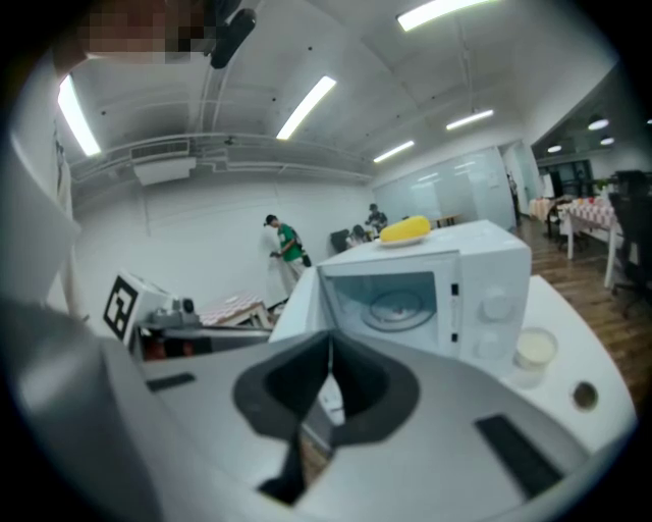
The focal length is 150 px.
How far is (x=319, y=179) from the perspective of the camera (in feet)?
13.51

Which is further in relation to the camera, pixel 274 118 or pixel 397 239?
pixel 274 118

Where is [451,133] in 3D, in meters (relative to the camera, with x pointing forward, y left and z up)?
(2.958, -3.481, 3.488)

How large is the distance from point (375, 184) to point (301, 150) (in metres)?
3.06

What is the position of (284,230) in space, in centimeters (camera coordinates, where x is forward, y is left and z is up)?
(263.7, 79.6, 43.2)

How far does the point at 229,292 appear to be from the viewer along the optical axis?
2.44 meters

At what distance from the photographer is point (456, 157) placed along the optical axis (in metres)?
3.11

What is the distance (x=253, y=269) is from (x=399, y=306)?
9.400 feet

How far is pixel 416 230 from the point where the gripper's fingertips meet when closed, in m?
0.30

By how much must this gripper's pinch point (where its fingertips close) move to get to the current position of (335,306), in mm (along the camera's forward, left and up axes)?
(346, -25, -102)

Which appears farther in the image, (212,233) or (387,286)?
(212,233)

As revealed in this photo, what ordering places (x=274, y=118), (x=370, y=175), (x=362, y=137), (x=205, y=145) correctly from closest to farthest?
(x=205, y=145), (x=274, y=118), (x=362, y=137), (x=370, y=175)

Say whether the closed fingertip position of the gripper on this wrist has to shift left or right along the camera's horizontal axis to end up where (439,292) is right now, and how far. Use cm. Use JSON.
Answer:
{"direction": "right", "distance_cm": 19.5}

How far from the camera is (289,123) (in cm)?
176.6

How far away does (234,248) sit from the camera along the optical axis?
8.457 ft

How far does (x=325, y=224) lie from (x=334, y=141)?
2.57m

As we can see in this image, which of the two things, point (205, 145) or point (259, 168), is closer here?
point (205, 145)

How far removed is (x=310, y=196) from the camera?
383.7 cm

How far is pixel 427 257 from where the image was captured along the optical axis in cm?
23.0

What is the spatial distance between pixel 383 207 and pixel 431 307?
5488 mm

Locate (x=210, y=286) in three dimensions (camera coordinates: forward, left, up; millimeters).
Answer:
(2236, 2064, -549)

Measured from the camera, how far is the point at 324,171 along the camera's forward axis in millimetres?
3845

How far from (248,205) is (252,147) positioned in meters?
1.18

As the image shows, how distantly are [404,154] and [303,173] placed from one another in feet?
11.16

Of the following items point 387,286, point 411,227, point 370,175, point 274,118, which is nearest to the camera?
point 411,227

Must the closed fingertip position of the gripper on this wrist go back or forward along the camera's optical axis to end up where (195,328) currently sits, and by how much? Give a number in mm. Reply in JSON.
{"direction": "forward", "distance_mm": 32}

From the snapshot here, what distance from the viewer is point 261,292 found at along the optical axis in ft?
9.25
